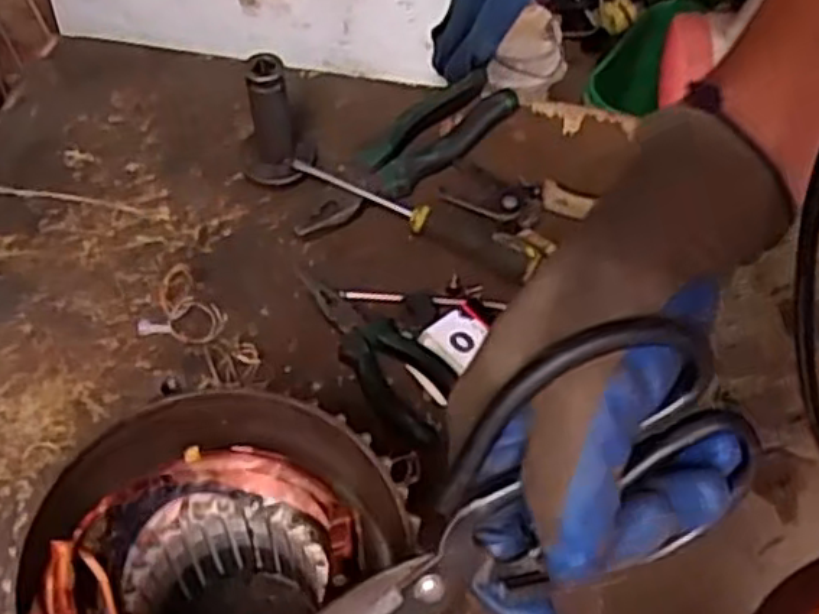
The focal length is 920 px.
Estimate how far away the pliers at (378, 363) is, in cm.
58.1
